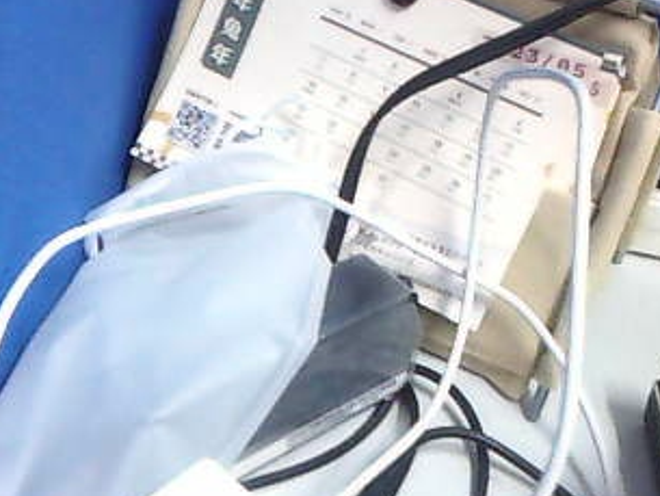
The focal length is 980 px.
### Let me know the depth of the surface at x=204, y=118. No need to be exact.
16 in

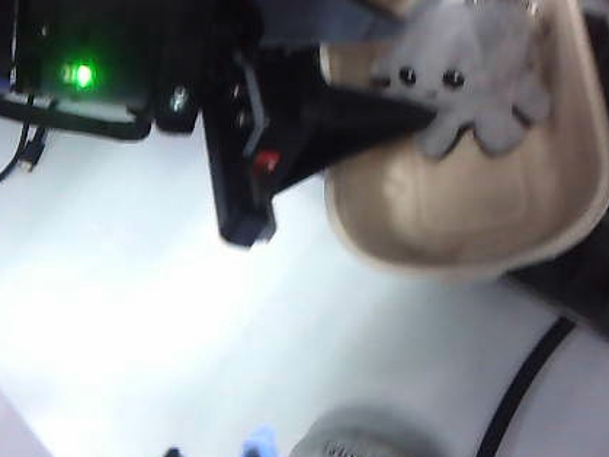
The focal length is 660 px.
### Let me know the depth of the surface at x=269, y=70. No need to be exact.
8 in

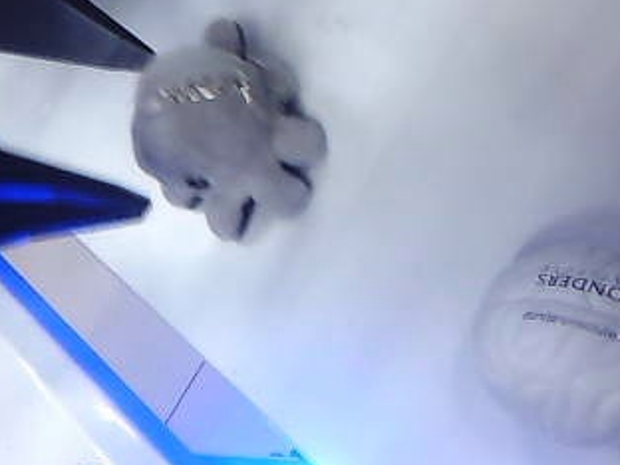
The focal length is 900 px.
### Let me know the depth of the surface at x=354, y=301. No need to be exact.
14 in

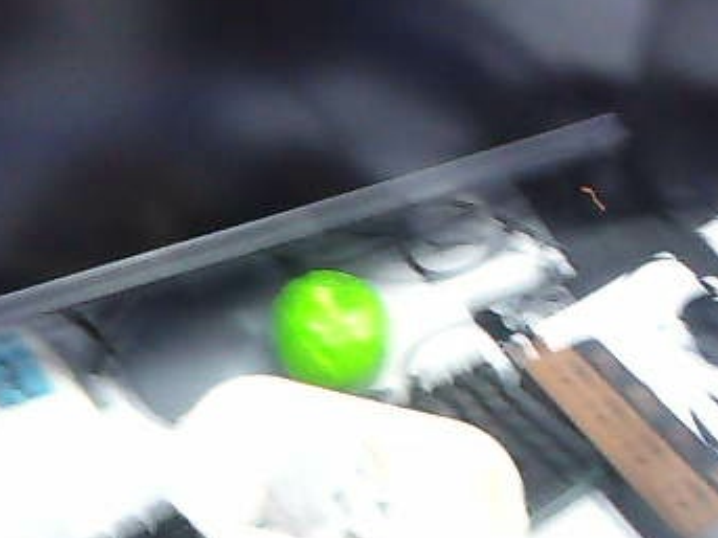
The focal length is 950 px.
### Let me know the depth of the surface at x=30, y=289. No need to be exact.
21 in

